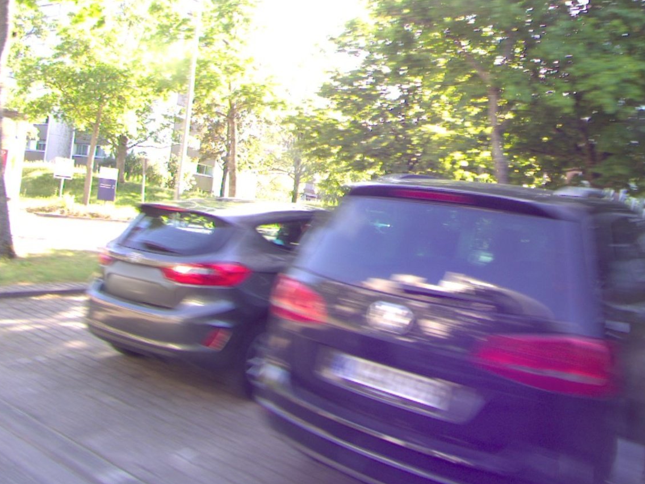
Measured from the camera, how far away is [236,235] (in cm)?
437

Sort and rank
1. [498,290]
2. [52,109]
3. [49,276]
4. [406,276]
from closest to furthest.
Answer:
[498,290], [406,276], [49,276], [52,109]

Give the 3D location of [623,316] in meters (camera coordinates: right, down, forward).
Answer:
(1.31, 0.32, 2.28)

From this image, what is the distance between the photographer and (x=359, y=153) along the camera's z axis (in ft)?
47.7

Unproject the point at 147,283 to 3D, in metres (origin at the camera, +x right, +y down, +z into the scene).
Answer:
(-1.25, 0.29, 4.38)

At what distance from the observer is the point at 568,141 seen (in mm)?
12167

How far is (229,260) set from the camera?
168 inches

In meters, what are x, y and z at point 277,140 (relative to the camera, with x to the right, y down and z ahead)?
(-3.49, -7.99, 46.69)

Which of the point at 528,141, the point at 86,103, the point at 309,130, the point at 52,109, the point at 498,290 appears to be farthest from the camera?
the point at 52,109

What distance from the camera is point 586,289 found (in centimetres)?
209

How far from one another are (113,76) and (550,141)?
58.3 feet

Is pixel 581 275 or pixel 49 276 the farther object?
pixel 49 276

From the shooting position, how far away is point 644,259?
2891 mm

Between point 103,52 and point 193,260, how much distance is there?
27241mm

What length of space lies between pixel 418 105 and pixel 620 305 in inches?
631

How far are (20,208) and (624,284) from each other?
95.4 feet

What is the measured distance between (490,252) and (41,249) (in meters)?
10.7

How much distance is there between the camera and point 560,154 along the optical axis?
12871mm

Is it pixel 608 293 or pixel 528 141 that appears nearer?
pixel 608 293

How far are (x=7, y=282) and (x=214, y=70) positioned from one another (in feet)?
37.0

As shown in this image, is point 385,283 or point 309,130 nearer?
point 385,283

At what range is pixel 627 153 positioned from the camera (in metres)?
10.2

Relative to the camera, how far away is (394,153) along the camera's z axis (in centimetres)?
1565
